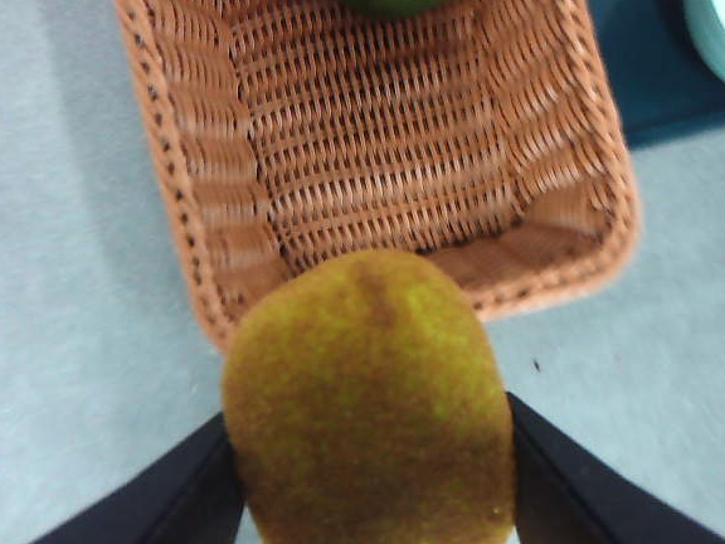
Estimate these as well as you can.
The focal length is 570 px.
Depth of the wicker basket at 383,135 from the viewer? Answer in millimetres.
298 mm, roughly.
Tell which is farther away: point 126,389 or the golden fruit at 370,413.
It's point 126,389.
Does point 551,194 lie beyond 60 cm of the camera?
no
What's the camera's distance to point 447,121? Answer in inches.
Roughly 11.7 in.
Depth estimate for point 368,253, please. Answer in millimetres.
Depth: 107 mm.
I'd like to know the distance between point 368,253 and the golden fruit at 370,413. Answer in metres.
~0.030 m
